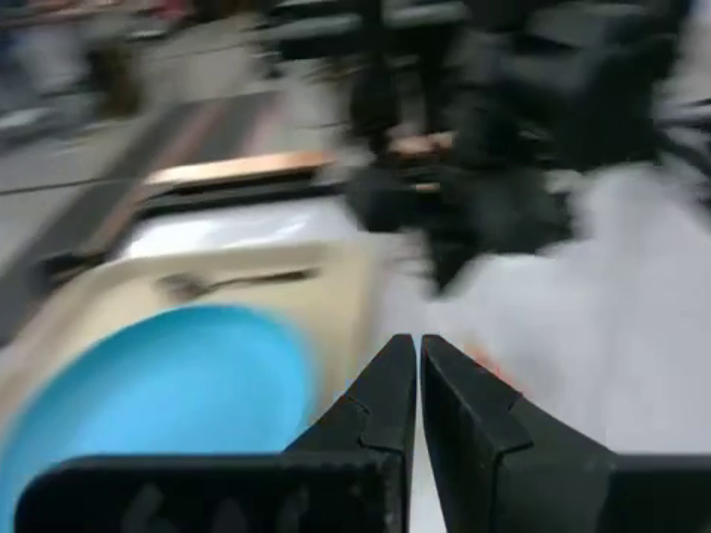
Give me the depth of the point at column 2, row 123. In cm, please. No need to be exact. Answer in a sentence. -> From the viewpoint of this photo, the point at column 2, row 123 is 379 cm away.
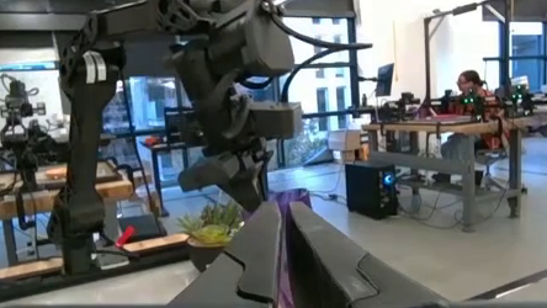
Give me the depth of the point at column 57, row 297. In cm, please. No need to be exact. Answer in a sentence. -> From the viewpoint of this photo, the point at column 57, row 297 is 62 cm away.
